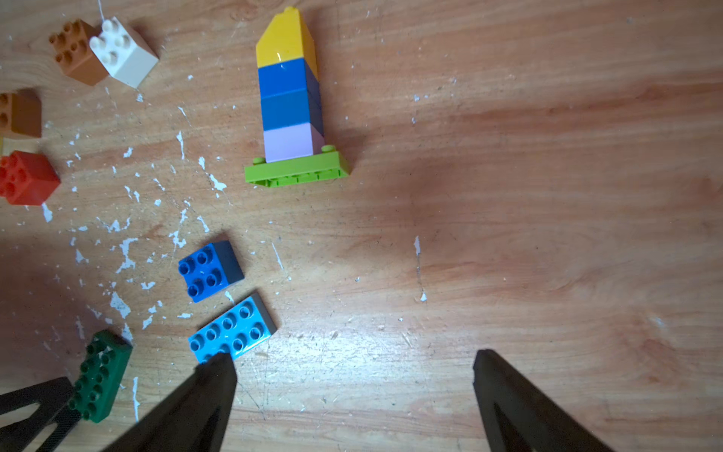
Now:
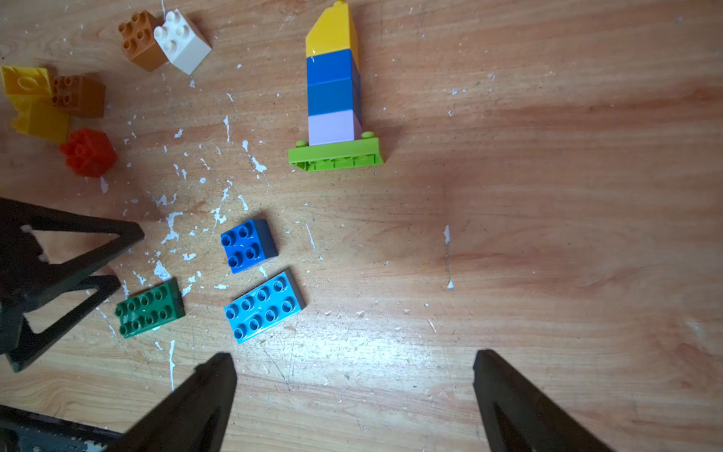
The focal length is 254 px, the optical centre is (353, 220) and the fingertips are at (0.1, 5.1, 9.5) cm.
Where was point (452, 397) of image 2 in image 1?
[431, 411]
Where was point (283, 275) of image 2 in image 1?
[250, 299]
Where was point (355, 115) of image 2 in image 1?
[314, 127]
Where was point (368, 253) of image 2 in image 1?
[339, 269]
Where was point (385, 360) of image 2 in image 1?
[362, 379]
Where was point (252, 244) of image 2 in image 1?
[213, 269]
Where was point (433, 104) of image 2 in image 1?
[396, 111]
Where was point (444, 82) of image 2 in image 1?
[405, 88]
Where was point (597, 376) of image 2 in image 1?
[570, 378]
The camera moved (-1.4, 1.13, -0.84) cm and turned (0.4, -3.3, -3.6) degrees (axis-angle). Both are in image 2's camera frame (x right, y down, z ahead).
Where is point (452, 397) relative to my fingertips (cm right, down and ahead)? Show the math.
In image 1: (431, 411)
Lens distortion: small
Without the rotation = (431, 411) rotated by (-0.4, 3.3, 3.6) degrees = (435, 422)
Disparity in y = 422 - 397 = 25 px
Pixels from centre = 422 - 220 = 202 px
Depth = (focal length * move down - pixels from centre * move ahead) / disparity = (254 * 1.13 - 202 * (-0.84)) / 25 = (287.02 - (-169.68)) / 25 = 456.7 / 25 = 18.3 cm
Right of the camera ≈ 7.2 cm
Down from the camera ≈ 11.9 cm
From the fingertips = (right, down, depth) - fingertips = (7.2, 11.9, 18.3) - (0.1, 5.1, 9.5) = (7.1, 6.8, 8.8) cm
Between the fingers? no
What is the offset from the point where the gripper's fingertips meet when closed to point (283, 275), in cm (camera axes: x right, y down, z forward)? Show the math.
In image 1: (250, 299)
Lens distortion: small
Without the rotation = (250, 299) rotated by (-0.4, 3.3, 3.6) degrees = (262, 293)
Disparity in x = 262 - 283 = -21 px
Pixels from centre = 262 - 353 = -91 px
Depth = (focal length * move right - pixels from centre * move ahead) / disparity = (254 * (-1.4) - (-91) * (-0.84)) / (-21) = (-355.6 - 76.44) / (-21) = -432.04 / (-21) = 20.6 cm
Right of the camera ≈ -5.7 cm
Down from the camera ≈ 4.2 cm
From the fingertips = (right, down, depth) - fingertips = (-5.7, 4.2, 20.6) - (0.1, 5.1, 9.5) = (-5.8, -0.9, 11.1) cm
Between the fingers? no
